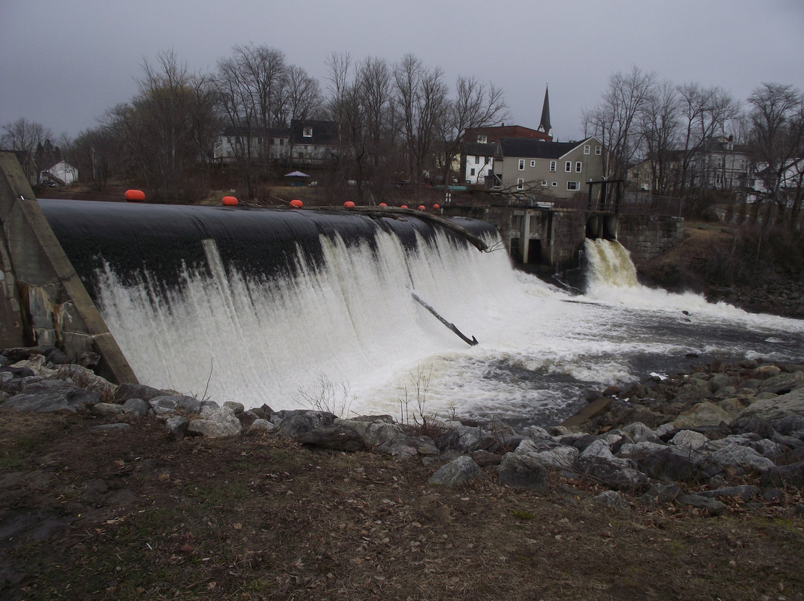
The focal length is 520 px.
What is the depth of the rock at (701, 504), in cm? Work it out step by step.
Edge pixels: (679, 495), (721, 510)
Actual size ≈ 34.9 cm
Size in pixels = √((721 − 679)² + (510 − 495)²) = 45 px
Depth = focal length × actual size / size in pixels = 520 × 34.9 / 45 = 403.3 cm
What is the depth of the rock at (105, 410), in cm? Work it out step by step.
Edge pixels: (91, 408), (123, 411)
Actual size ≈ 29.9 cm
Size in pixels = √((123 − 91)² + (411 − 408)²) = 32 px
Depth = focal length × actual size / size in pixels = 520 × 29.9 / 32 = 485.9 cm
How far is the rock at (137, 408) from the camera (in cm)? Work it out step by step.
Edge pixels: (122, 407), (149, 407)
Actual size ≈ 26.0 cm
Size in pixels = 149 − 122 = 27 px
Depth = focal length × actual size / size in pixels = 520 × 26.0 / 27 = 500.7 cm
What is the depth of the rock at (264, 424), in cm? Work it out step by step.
Edge pixels: (249, 425), (276, 428)
Actual size ≈ 26.7 cm
Size in pixels = √((276 − 249)² + (428 − 425)²) = 27 px
Depth = focal length × actual size / size in pixels = 520 × 26.7 / 27 = 514.2 cm
